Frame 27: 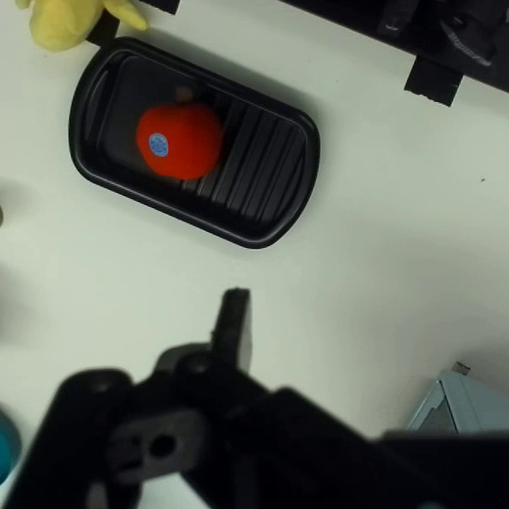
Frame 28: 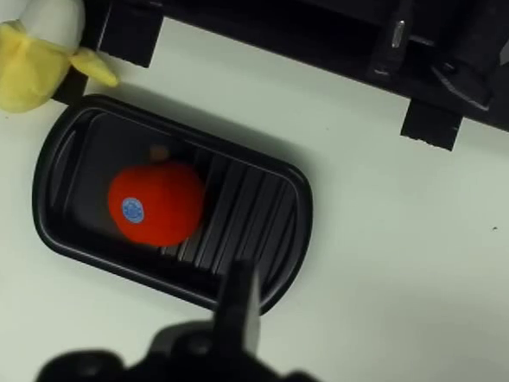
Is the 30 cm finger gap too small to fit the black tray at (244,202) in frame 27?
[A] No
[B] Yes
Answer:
A
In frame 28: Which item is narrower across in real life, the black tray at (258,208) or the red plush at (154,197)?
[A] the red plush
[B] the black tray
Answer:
A
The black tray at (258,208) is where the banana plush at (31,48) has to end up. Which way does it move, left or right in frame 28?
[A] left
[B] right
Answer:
B
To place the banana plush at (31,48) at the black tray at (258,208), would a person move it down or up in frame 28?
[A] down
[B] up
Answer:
A
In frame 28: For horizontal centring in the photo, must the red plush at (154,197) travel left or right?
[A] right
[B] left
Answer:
A
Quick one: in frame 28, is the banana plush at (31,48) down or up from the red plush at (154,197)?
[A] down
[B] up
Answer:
B
